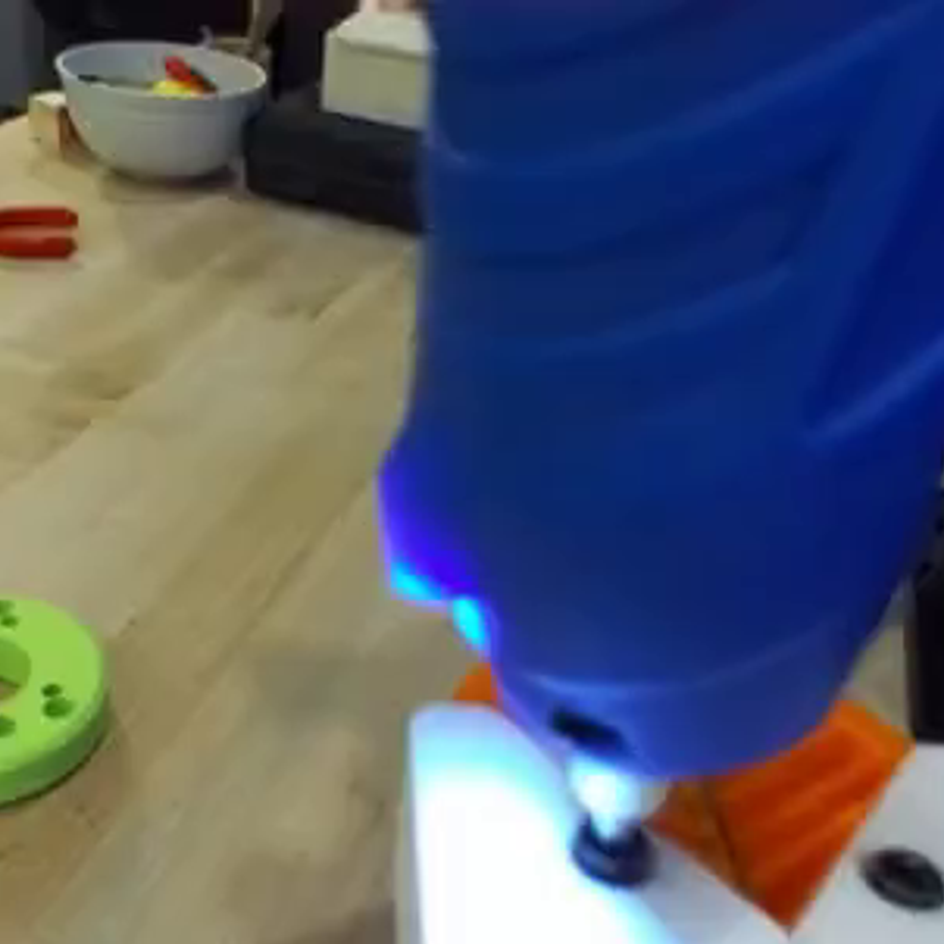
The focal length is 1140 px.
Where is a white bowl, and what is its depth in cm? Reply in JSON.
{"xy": [160, 139], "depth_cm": 80.0}
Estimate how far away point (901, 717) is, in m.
0.438
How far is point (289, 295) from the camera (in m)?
0.702
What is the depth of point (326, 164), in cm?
80.6
